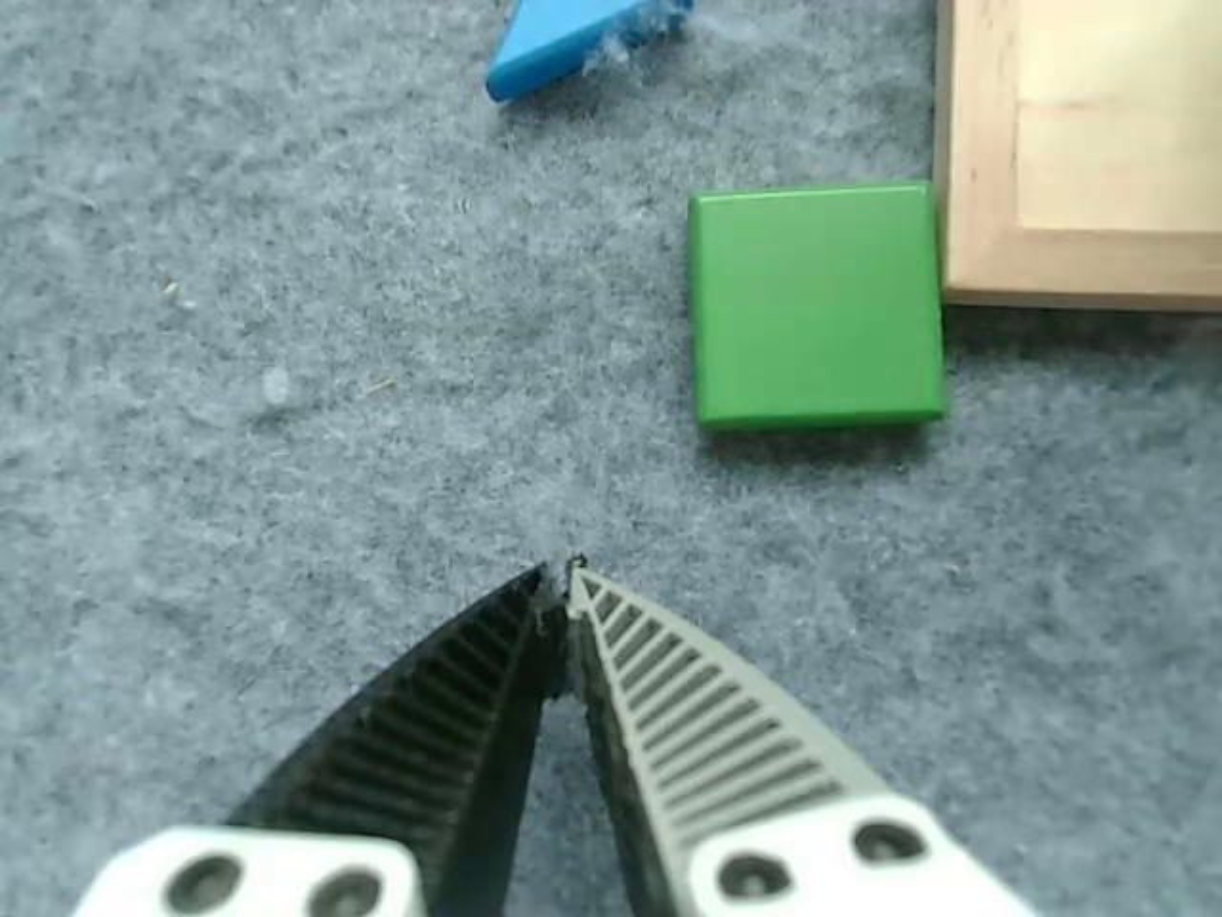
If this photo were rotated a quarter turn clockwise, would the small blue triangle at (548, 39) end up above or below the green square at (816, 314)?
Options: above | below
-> above
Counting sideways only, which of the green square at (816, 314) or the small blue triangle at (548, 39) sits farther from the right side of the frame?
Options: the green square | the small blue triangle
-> the small blue triangle
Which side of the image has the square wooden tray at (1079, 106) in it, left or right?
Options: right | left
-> right
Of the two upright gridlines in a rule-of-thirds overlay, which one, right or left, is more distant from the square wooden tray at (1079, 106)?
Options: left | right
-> left
